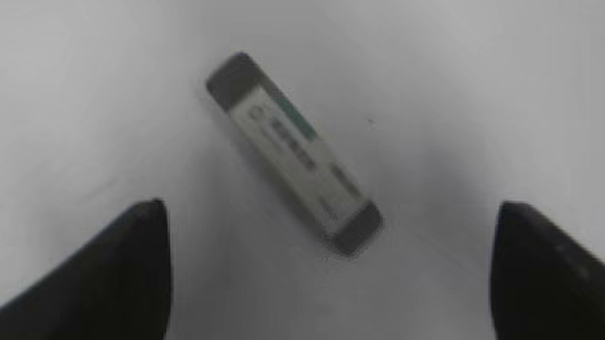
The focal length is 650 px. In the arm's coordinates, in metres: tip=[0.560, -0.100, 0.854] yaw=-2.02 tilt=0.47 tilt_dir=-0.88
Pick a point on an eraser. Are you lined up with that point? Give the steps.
Eraser: pixel (295, 153)
Where the gripper would land: (274, 209)
Offset right in the image ≈ 0.004 m
Offset up in the image ≈ 0.017 m
Image right, in the arm's axes = (cos(yaw), sin(yaw)) = (cos(-2.02), sin(-2.02)) = (-0.434, -0.901)
Image up, in the arm's axes = (-sin(yaw), cos(yaw)) = (0.901, -0.434)
Move = offset right × image right + offset up × image up = 0.004 × (-0.434, -0.901) + 0.017 × (0.901, -0.434) = (0.014, -0.011) m
Target = tip + move = (0.560, -0.100) + (0.014, -0.011) = (0.574, -0.111) m
Length of the move = √(0.014² + (-0.011)²) = 0.018 m
Lined up (within 0.02 m)? 0.018 < 0.02, so yes
